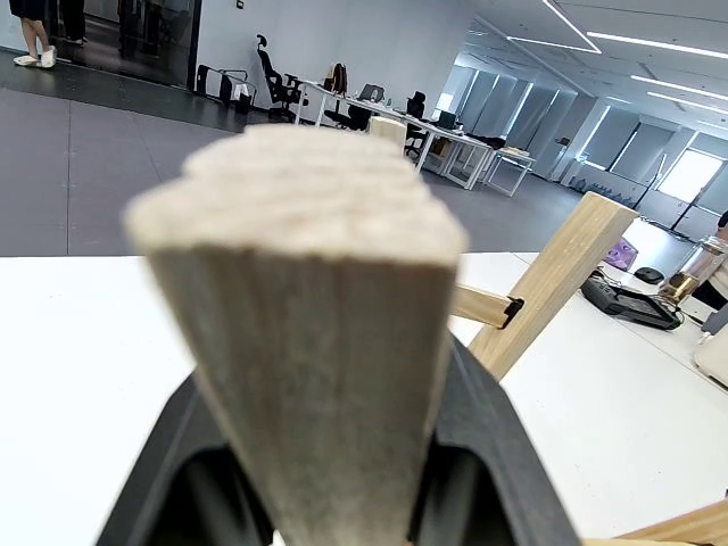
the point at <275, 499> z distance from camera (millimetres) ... 60
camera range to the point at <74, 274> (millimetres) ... 324
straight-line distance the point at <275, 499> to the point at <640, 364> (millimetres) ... 674
